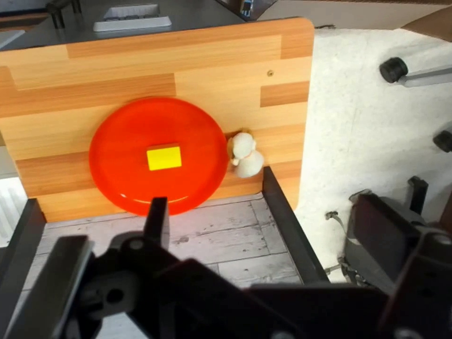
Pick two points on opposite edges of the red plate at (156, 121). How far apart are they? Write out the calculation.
True size ≈ 18.3 cm
Edges: (89, 158), (226, 154)
Size in pixels = √((226 - 89)² + (158 - 154)²) = 137 px
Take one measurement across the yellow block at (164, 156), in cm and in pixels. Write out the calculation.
True size ≈ 4.3 cm
Edges: (147, 159), (180, 154)
Size in pixels = √((180 - 147)² + (159 - 154)²) = 33 px
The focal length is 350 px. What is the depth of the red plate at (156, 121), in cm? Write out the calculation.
Depth = focal length × true size / size in pixels = 350 × 18.3 / 137 = 46.8 cm
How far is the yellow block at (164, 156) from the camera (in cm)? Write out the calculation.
Depth = focal length × true size / size in pixels = 350 × 4.3 / 33 = 45.6 cm
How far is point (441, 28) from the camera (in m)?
0.67
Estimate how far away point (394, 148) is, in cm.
120.9
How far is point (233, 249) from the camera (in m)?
0.46
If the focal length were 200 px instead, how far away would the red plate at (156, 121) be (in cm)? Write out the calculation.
Depth = focal length × true size / size in pixels = 200 × 18.3 / 137 = 26.7 cm
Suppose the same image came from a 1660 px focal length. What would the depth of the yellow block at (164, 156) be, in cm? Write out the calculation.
Depth = focal length × true size / size in pixels = 1660 × 4.3 / 33 = 216.3 cm
